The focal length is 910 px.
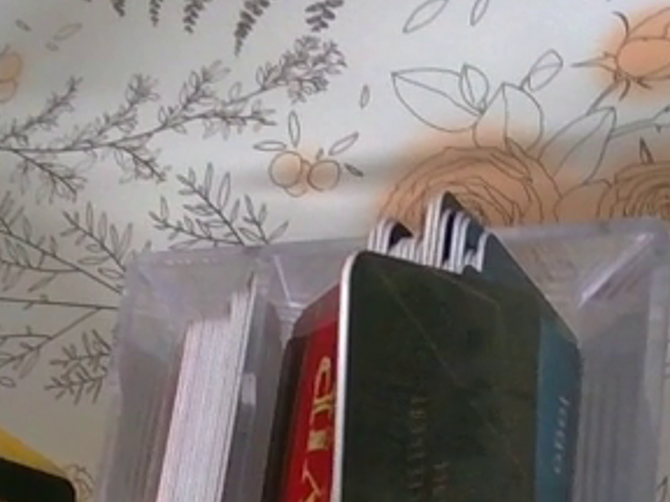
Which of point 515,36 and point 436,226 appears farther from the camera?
point 515,36

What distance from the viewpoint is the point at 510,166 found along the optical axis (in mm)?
205

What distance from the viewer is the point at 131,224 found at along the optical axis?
23.8 cm

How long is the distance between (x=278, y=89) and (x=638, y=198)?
9.4 cm

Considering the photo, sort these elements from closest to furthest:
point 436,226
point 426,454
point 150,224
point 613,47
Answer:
point 426,454 → point 436,226 → point 613,47 → point 150,224

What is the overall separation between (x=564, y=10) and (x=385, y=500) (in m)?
0.153

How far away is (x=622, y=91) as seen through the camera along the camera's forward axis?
0.662 ft

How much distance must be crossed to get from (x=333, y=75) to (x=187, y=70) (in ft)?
0.143

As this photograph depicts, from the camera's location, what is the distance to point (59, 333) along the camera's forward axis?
0.770 ft

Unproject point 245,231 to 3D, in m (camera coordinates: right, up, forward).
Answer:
(-0.022, 0.005, 0.225)

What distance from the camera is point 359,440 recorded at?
0.297ft

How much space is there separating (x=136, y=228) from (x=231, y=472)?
10.4cm

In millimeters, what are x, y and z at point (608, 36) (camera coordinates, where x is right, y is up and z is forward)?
(60, 47, 208)

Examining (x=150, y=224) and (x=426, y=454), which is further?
(x=150, y=224)

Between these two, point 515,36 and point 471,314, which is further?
point 515,36

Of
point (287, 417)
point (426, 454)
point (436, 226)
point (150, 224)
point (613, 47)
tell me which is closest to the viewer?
point (426, 454)

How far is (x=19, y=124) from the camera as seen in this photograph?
0.266 m

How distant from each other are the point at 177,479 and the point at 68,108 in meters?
0.145

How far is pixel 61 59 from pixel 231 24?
5.6 cm

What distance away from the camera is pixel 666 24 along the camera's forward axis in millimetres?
203

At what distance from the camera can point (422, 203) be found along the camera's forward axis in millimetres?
210

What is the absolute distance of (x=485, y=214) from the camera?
8.00 inches

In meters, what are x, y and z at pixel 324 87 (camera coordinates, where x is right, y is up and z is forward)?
(-0.003, 0.040, 0.231)
